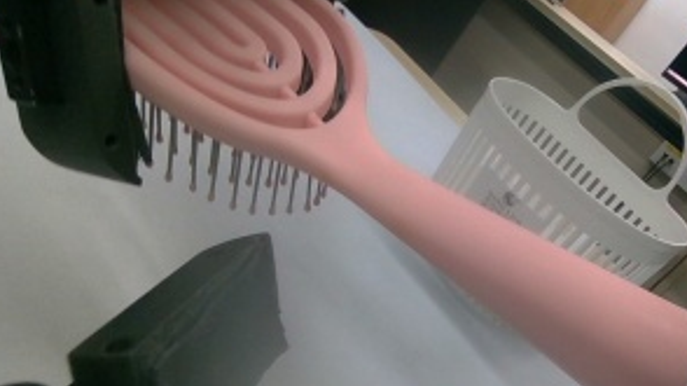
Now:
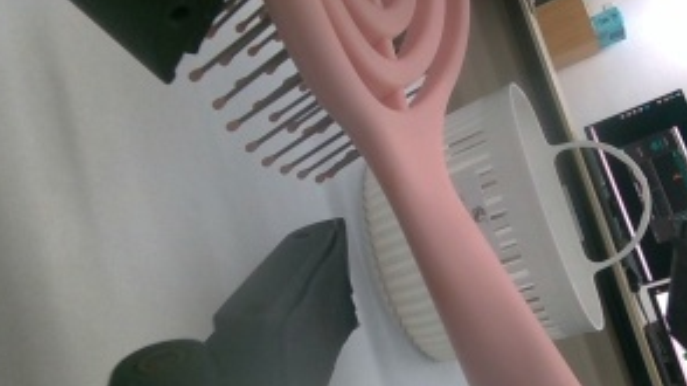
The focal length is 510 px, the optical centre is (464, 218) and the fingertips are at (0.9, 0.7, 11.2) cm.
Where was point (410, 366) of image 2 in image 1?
[517, 352]
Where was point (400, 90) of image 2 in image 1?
[310, 114]
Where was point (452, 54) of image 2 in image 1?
[353, 72]
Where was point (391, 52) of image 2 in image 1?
[291, 94]
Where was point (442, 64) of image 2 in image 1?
[349, 82]
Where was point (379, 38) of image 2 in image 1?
[276, 90]
